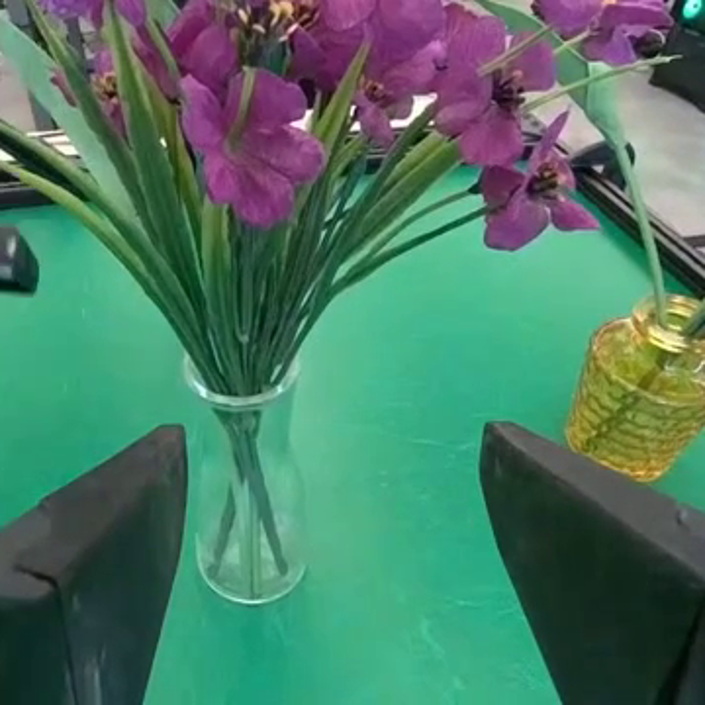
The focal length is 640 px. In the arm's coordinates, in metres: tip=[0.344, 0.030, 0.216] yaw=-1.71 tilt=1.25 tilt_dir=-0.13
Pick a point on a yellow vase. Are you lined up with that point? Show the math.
Yellow vase: pixel (658, 375)
Going straight down, the gripper lands: below the image
Error right in the image: about 0.187 m
Error up in the image: about 0.170 m
Image right, in the arm's axes = (cos(yaw), sin(yaw)) = (cos(-1.71), sin(-1.71)) = (-0.139, -0.990)
Image up, in the arm's axes = (-sin(yaw), cos(yaw)) = (0.990, -0.139)
Move = error right * image right + error up * image up = 0.187 * (-0.139, -0.990) + 0.170 * (0.990, -0.139) = (0.142, -0.209) m
Goal = tip + move = (0.344, 0.030) + (0.142, -0.209) = (0.486, -0.179) m
Length of the move = sqrt(0.142^2 + (-0.209)^2) = 0.253 m
Lined up (within 0.02 m)? 0.253 >= 0.02, so no
